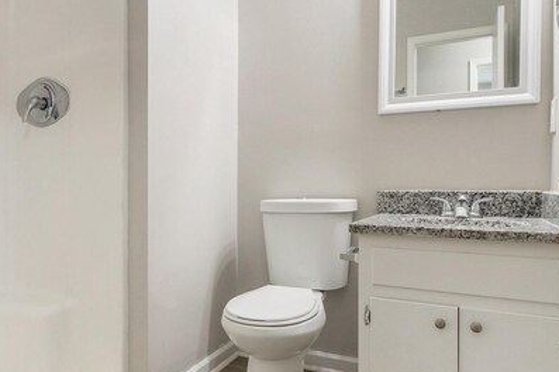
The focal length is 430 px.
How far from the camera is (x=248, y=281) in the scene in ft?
7.36

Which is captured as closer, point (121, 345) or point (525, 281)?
point (525, 281)

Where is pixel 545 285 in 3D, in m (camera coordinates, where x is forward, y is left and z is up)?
(1.30, -0.76, -0.29)

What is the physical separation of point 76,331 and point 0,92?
1195 millimetres

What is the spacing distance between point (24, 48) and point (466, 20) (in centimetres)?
195

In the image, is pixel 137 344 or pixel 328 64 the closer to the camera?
pixel 137 344

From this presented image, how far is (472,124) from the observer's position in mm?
1892

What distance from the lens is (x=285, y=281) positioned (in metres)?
1.92

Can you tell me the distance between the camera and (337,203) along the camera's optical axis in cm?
187

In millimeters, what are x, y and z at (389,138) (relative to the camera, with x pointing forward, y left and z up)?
(2013, -490, 210)

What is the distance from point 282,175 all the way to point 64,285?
114 cm

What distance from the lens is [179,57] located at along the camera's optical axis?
184 cm

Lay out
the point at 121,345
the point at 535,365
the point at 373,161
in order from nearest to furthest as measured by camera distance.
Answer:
the point at 535,365
the point at 121,345
the point at 373,161

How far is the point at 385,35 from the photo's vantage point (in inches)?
79.1

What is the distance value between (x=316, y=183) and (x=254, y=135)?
1.40ft

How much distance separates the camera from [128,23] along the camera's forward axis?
1.66 m

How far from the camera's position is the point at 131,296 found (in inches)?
63.7

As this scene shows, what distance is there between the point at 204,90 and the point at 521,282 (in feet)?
4.81

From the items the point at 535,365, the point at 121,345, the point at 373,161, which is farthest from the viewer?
the point at 373,161

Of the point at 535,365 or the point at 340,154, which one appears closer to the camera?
the point at 535,365

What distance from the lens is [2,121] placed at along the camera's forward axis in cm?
193

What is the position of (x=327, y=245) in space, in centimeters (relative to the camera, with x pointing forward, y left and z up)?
(187, -20, -26)

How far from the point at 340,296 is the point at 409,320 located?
672mm
